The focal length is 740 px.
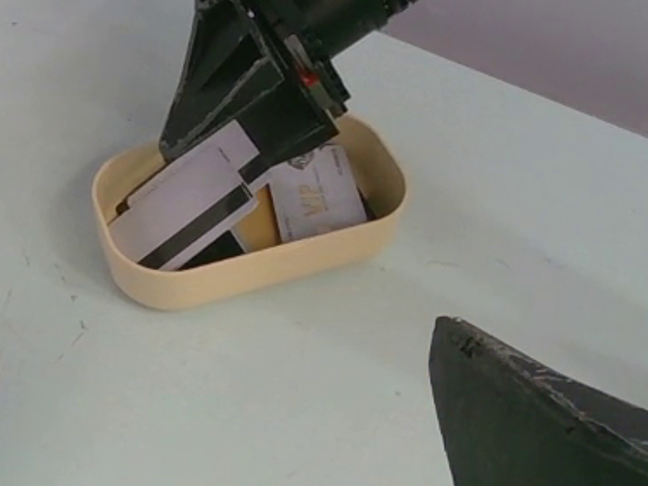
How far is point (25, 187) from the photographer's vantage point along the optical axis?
0.468 meters

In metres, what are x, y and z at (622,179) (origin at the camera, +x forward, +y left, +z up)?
(0.567, -0.212, 0.046)

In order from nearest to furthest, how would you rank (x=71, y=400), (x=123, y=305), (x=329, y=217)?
(x=71, y=400) < (x=123, y=305) < (x=329, y=217)

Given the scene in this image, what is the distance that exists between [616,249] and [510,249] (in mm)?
73

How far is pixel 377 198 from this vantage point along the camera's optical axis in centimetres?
48.6

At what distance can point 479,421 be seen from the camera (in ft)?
0.410

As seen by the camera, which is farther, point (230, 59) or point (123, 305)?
point (123, 305)

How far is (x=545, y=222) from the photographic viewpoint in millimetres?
525

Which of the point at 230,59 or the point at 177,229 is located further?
the point at 177,229

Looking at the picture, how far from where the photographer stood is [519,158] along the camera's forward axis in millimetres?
562

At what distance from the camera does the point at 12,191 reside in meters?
0.465

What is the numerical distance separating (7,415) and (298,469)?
154 millimetres

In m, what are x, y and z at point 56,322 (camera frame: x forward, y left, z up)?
(0.410, 0.154, -0.046)

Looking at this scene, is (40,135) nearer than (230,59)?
No

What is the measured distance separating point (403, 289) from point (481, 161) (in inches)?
5.39

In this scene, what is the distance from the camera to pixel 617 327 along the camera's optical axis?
47.9 cm

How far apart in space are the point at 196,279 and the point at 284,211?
0.083 m

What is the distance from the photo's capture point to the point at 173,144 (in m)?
0.395

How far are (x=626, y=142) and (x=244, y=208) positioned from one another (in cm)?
32.0

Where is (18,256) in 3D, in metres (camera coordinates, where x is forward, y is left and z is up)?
(0.434, 0.187, -0.008)

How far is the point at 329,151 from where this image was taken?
50.4 centimetres

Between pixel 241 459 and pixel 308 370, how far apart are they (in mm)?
65

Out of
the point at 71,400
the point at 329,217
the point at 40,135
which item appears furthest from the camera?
the point at 40,135
